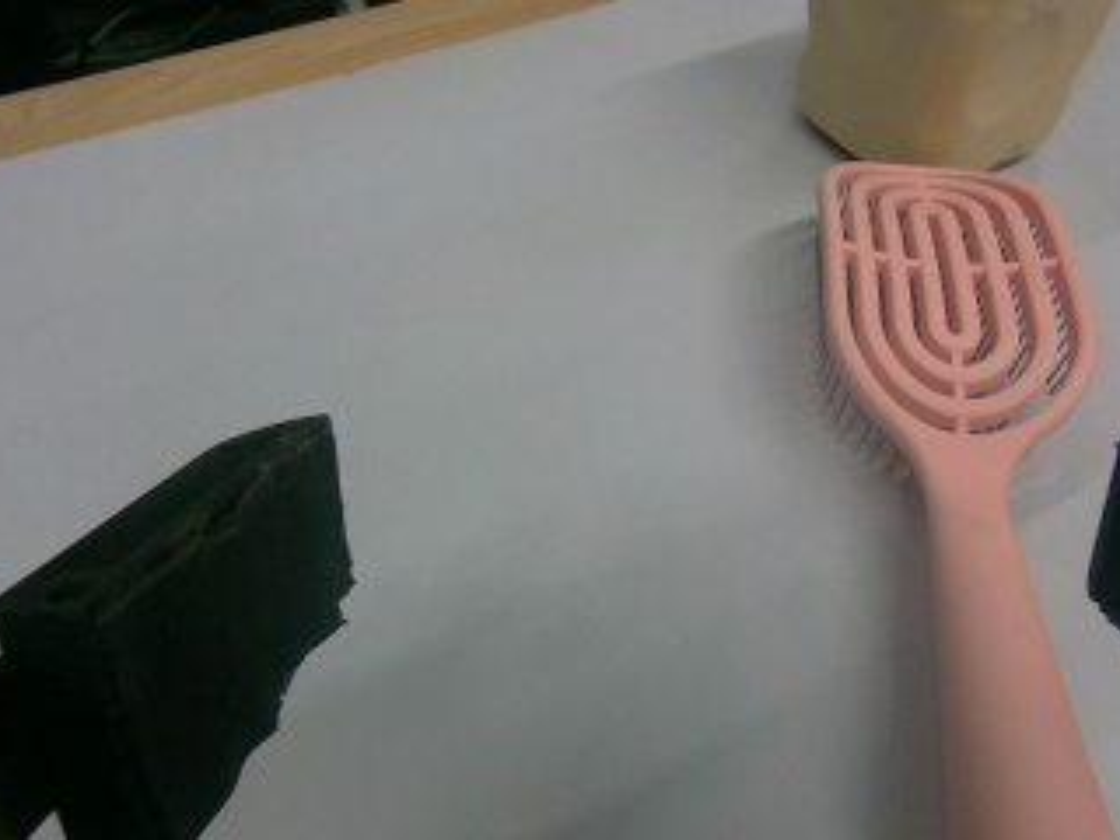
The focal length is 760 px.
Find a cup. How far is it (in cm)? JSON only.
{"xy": [939, 68], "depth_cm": 24.3}
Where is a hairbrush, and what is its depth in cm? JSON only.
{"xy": [957, 351], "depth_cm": 20.4}
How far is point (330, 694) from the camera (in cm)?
18.3
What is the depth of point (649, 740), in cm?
17.6
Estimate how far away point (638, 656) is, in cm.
18.8
